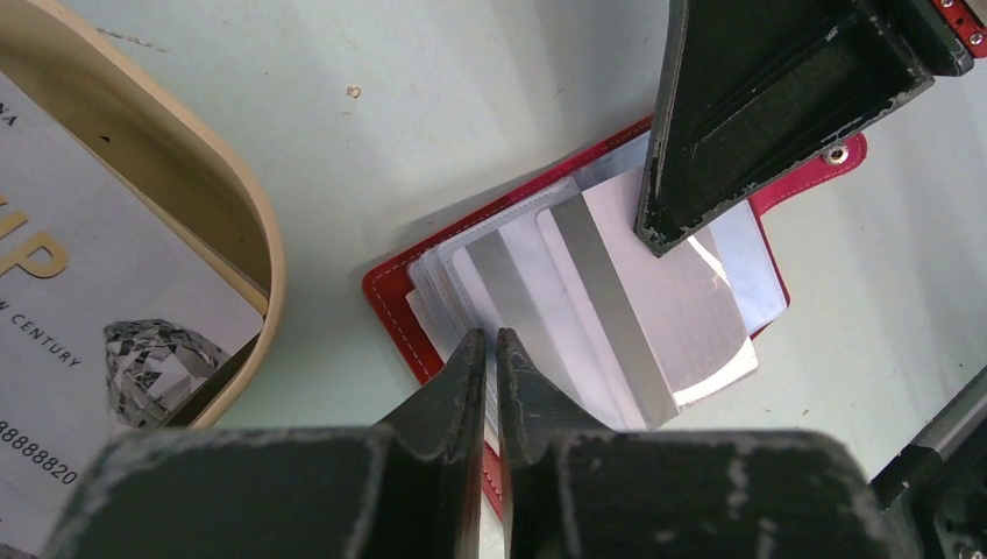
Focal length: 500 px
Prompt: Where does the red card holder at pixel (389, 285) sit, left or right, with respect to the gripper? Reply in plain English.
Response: Looks like left.

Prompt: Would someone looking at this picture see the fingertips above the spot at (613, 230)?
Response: No.

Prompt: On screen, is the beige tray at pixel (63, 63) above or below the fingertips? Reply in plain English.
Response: In the photo, the beige tray at pixel (63, 63) is above the fingertips.

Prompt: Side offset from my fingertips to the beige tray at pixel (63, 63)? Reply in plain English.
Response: Should be 8.6 centimeters left.

